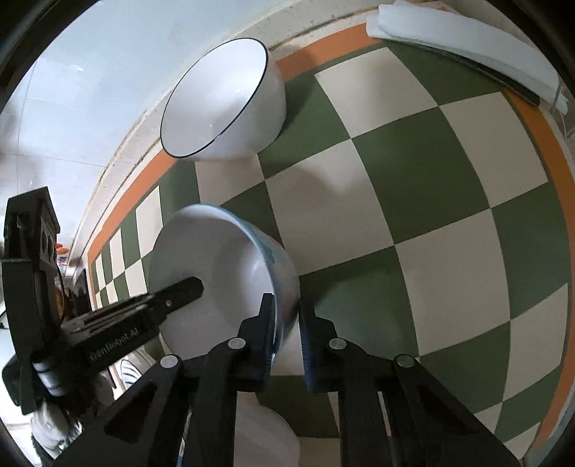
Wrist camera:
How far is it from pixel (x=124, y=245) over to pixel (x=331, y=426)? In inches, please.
14.5
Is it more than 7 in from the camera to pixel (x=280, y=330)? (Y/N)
N
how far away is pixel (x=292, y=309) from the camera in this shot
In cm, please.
11.6
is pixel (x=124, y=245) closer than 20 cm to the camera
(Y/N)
N
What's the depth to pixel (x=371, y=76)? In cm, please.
12.6
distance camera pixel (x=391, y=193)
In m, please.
0.126
